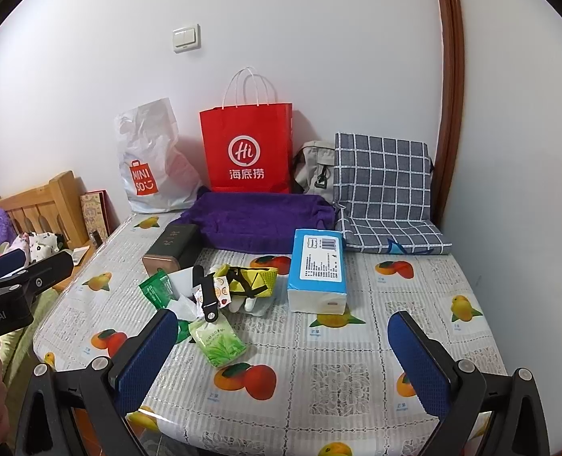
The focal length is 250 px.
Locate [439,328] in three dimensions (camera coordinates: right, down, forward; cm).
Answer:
(26.0, 16.2, 32.0)

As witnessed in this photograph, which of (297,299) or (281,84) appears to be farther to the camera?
(281,84)

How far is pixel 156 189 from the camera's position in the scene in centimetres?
60.5

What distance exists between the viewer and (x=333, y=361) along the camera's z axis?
0.978ft

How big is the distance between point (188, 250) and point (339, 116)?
0.55m

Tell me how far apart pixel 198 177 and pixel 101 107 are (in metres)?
0.54

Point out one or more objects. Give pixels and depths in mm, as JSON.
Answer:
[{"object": "checked cushion", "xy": [387, 184], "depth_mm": 573}]

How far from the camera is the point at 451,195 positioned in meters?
0.65

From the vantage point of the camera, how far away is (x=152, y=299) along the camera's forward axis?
36.0cm

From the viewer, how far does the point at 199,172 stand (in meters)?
0.78

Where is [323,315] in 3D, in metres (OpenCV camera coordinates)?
(0.068, 0.139, 0.371)

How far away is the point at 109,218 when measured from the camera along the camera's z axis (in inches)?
36.25

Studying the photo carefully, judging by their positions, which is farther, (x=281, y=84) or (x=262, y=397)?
(x=281, y=84)

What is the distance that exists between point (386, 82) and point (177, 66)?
635mm

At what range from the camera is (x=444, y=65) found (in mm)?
511

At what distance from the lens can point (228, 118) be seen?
1.898 feet

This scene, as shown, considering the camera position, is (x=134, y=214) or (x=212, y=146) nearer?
(x=212, y=146)

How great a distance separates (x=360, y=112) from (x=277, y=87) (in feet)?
0.83
